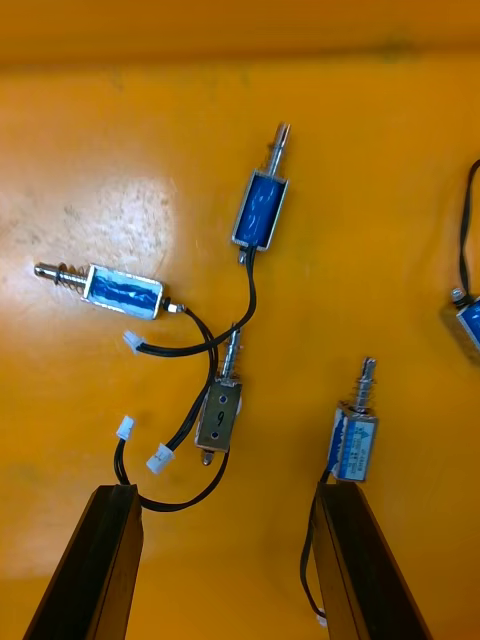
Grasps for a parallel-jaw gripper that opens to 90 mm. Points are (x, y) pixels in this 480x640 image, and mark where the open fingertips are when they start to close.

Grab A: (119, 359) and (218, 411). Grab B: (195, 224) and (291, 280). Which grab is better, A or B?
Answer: B

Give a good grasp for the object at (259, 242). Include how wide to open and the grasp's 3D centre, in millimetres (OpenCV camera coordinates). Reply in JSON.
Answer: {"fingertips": [[182, 263], [306, 297]], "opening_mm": 54, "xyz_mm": [6, -12, 163]}

